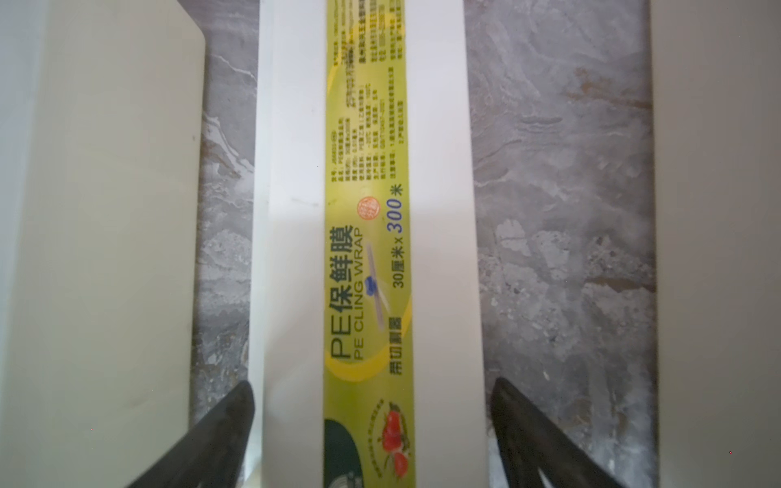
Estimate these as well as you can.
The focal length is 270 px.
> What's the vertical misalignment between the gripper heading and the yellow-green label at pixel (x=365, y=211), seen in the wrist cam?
0.057 m up
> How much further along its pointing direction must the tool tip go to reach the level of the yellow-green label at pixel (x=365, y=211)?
around 0.018 m
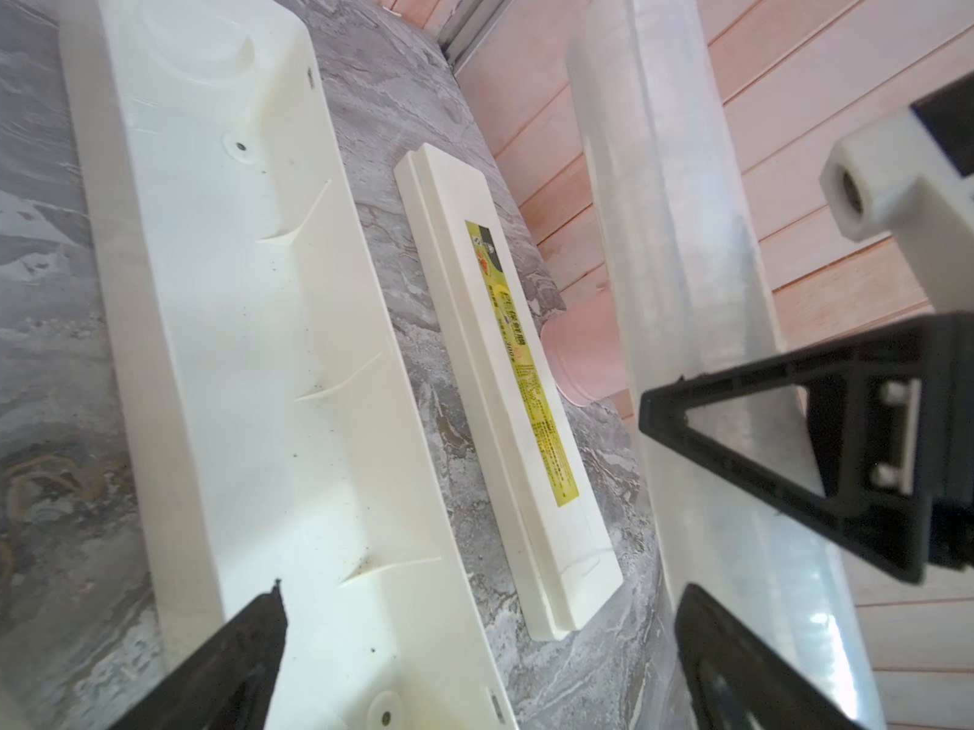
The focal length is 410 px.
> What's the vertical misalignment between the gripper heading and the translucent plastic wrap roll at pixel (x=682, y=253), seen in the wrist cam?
0.054 m up
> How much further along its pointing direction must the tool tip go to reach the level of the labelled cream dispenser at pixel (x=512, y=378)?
around 0.191 m
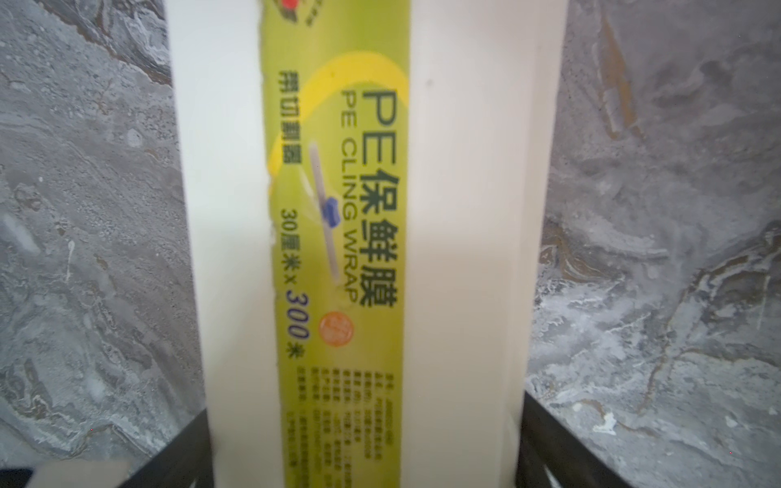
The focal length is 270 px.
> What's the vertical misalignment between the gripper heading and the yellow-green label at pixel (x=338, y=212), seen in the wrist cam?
0.067 m up
